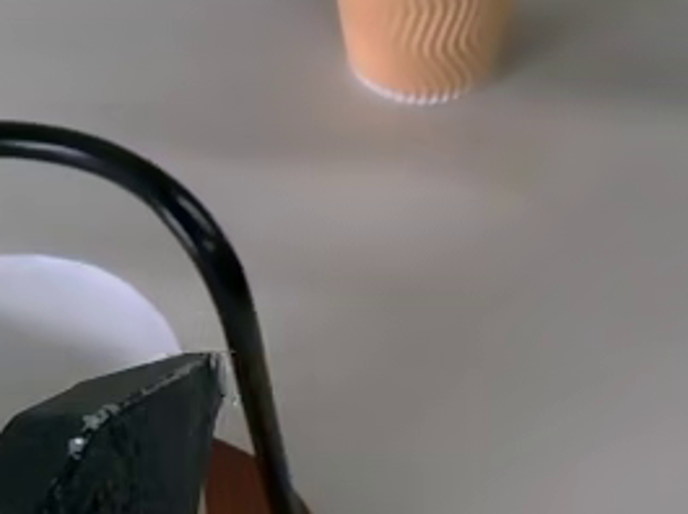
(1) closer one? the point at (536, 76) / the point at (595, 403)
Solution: The point at (595, 403).
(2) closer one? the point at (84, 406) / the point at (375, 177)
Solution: The point at (84, 406).
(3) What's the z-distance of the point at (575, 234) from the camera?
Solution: About 31.0 centimeters.
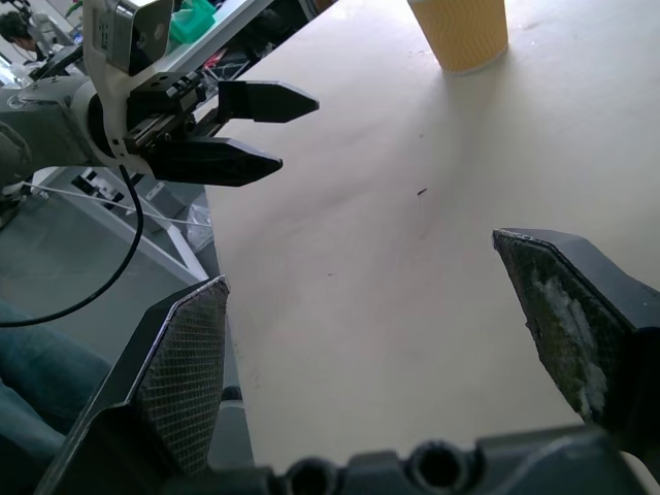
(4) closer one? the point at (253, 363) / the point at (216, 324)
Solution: The point at (216, 324).
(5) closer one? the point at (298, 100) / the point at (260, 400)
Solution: The point at (260, 400).
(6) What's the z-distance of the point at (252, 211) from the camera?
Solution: About 32.4 centimeters.
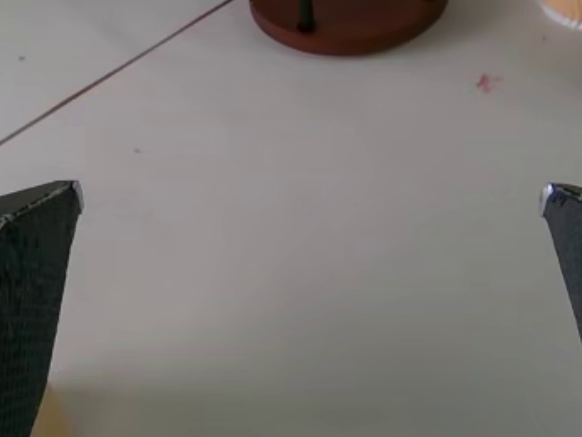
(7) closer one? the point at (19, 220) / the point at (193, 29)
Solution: The point at (19, 220).
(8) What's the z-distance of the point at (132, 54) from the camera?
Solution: About 31.1 centimeters.
